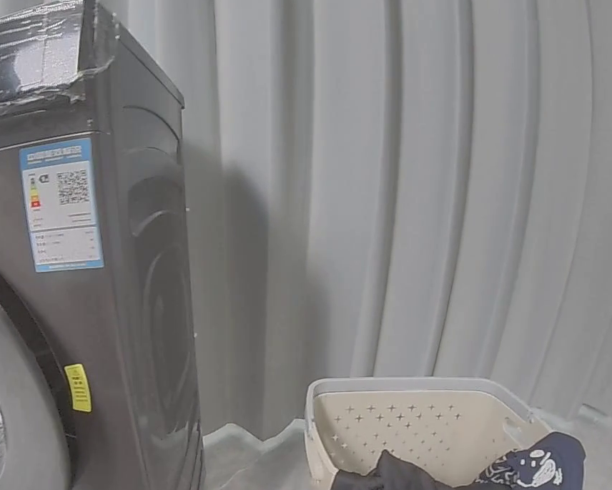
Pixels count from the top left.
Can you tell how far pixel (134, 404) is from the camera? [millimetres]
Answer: ~315 millimetres.
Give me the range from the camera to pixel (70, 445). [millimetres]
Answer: ~307 millimetres.
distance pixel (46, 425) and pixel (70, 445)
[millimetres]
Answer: ~80 millimetres.
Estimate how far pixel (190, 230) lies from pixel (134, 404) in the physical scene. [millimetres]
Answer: ~528 millimetres.
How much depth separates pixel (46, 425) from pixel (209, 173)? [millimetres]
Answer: ~582 millimetres.
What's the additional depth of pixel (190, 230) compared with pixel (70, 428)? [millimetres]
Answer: ~498 millimetres.
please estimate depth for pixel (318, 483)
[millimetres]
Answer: ~433 millimetres.
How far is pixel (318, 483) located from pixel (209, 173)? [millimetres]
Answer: ~668 millimetres.
